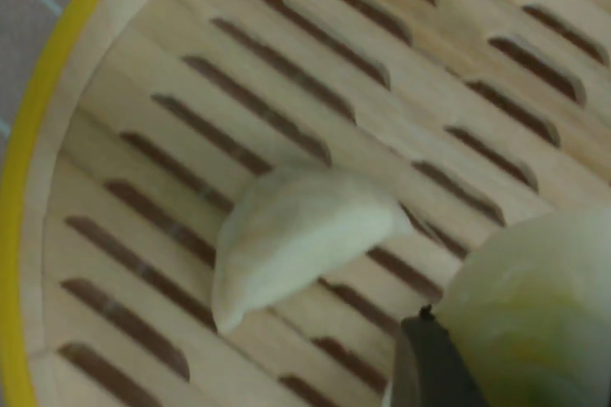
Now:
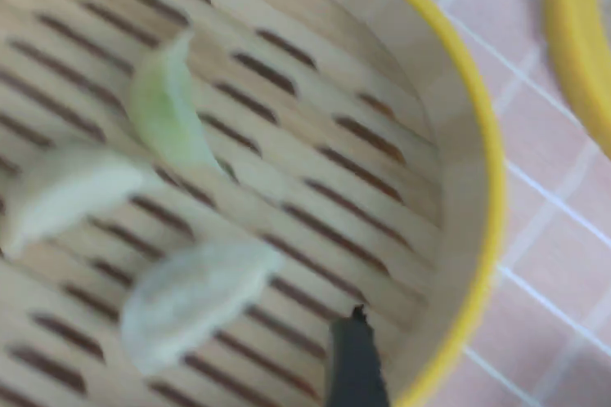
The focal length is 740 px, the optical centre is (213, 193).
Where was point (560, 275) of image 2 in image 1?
out of view
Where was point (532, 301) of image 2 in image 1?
out of view
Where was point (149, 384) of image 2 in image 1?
out of view
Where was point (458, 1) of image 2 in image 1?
out of view
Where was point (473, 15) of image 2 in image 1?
out of view
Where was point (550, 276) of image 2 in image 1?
out of view
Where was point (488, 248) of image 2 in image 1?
out of view
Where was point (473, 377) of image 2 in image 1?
out of view
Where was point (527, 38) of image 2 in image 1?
out of view
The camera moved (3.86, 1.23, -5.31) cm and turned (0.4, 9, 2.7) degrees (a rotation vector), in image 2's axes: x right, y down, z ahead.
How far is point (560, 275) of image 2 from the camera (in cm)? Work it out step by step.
Match in image 1: out of view, so can't triangulate
Estimated depth ~ 32.5 cm
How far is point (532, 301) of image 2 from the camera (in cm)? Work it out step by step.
Match in image 1: out of view, so can't triangulate
Estimated depth ~ 32.2 cm
